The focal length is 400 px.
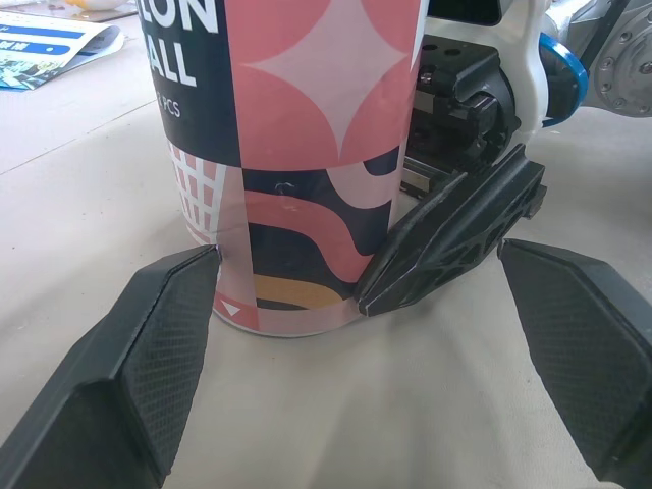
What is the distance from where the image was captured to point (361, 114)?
0.084 metres

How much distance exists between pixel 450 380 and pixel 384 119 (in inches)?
2.99

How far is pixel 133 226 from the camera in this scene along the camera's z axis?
168mm

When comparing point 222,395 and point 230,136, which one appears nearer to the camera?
point 230,136

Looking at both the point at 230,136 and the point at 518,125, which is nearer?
the point at 230,136

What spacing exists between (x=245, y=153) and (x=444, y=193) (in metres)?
0.061

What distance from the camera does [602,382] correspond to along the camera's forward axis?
0.064 m

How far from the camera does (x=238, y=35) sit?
7.1 cm

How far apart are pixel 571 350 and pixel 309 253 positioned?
5.9 cm

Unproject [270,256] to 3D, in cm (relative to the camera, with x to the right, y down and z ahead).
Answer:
(-1.4, 0.3, 10.1)

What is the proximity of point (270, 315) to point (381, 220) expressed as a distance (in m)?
0.042

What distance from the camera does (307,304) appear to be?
0.370 ft

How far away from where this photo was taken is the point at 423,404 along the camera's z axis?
109 mm

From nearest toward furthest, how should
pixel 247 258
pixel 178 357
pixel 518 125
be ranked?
pixel 178 357 → pixel 247 258 → pixel 518 125

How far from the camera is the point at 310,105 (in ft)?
0.258

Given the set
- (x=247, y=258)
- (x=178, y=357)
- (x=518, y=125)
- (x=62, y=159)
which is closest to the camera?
(x=178, y=357)

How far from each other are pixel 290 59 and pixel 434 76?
73 mm

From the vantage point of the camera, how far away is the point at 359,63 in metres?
0.077

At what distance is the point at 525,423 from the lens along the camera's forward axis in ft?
0.347

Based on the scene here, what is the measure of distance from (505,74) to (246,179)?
108 mm

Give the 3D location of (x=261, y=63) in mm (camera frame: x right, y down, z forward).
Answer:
(-12, -33, 74)

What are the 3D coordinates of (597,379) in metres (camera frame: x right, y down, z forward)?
(0.045, 0.022, 0.065)

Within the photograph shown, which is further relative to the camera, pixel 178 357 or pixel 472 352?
pixel 472 352
